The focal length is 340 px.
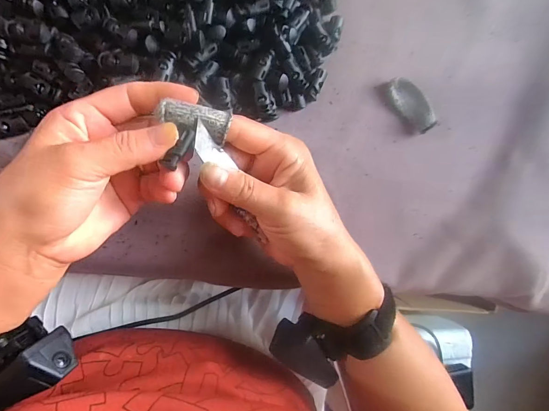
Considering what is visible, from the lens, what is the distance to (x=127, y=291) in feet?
1.132

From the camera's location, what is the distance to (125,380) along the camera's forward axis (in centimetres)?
23.9

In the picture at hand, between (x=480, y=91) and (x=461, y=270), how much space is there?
174 mm

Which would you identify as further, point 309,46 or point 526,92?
point 526,92

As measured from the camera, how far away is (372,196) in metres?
0.324

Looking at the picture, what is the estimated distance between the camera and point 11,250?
174mm

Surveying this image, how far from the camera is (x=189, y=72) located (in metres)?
0.269

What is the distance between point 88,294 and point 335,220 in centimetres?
26.0

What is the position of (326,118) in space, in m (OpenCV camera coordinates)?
(0.046, -0.078, 0.313)

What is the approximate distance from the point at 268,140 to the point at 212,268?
12.8 cm

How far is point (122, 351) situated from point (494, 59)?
1.404ft

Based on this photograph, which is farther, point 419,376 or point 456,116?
point 456,116

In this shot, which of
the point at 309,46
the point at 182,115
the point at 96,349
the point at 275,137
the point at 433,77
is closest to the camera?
the point at 182,115

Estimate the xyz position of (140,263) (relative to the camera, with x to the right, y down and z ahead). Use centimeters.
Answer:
(-11.2, 4.9, 27.5)

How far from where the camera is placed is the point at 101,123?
0.691ft

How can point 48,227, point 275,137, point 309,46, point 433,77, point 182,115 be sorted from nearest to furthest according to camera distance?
point 48,227
point 182,115
point 275,137
point 309,46
point 433,77

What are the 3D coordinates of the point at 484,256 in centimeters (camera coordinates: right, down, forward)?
(20.2, 5.0, 33.6)

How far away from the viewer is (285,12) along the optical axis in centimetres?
28.6

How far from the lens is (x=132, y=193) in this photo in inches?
9.05

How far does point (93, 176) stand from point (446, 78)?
323 mm

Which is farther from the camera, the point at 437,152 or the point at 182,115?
the point at 437,152

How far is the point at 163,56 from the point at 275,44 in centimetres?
9.1

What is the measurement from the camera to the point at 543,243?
33.5 centimetres
